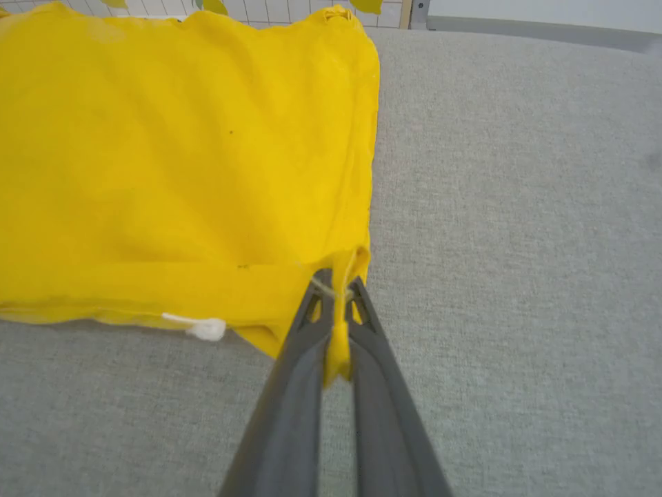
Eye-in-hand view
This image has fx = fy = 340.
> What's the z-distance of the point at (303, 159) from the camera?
20.0 centimeters.
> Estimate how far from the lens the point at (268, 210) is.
17.6 centimeters.
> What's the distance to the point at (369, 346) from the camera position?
7.5 centimeters.
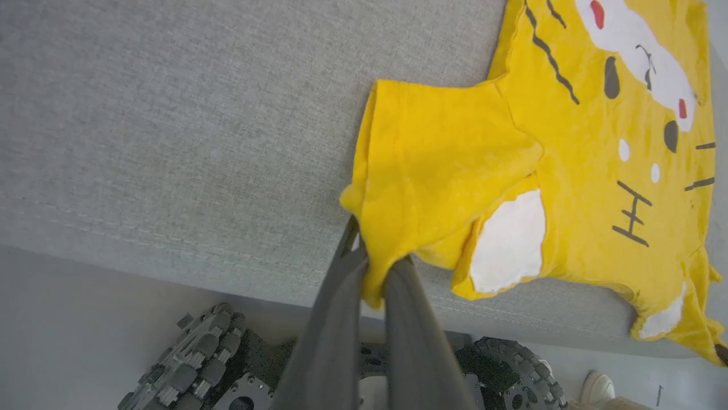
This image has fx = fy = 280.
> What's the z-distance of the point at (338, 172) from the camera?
14.2 centimeters.
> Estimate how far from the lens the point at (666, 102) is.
25.0 centimeters.
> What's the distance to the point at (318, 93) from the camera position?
13.5 centimeters.
